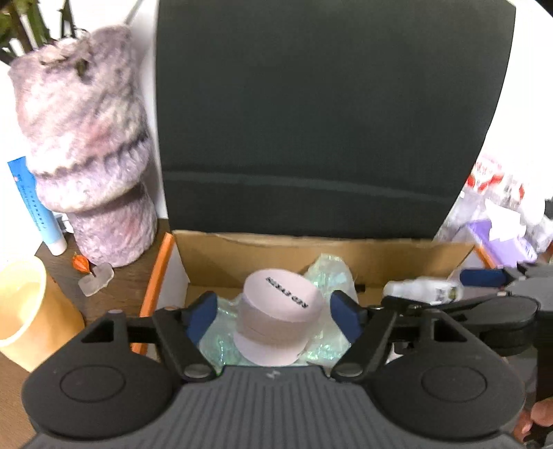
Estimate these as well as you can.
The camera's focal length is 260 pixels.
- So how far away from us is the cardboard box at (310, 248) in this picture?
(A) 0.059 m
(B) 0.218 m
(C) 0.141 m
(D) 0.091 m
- B
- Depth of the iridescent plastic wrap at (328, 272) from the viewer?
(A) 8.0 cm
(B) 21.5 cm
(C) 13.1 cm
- B
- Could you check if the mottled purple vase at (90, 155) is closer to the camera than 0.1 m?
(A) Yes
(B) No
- B
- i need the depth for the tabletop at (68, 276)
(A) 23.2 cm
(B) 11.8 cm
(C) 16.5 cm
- A
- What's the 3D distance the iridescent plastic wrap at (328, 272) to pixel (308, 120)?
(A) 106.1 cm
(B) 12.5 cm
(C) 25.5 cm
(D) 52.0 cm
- B
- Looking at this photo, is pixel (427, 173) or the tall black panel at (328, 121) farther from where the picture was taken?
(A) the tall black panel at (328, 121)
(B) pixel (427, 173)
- B
